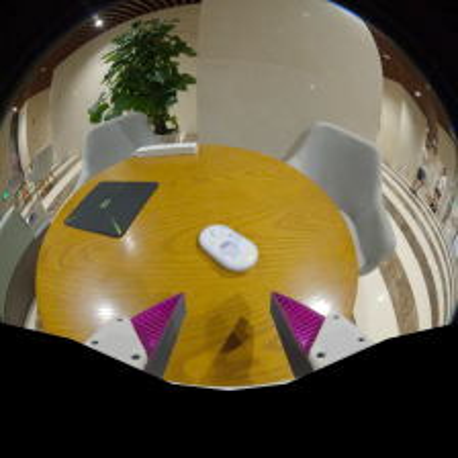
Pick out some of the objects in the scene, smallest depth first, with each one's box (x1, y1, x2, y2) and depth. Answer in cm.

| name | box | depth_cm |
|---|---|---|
| white computer mouse | [198, 225, 258, 272] | 26.6 |
| black mouse pad | [65, 182, 159, 237] | 36.8 |
| white rectangular box | [133, 143, 198, 157] | 57.0 |
| gray chair | [288, 123, 397, 276] | 85.1 |
| gray chair | [74, 112, 157, 192] | 89.7 |

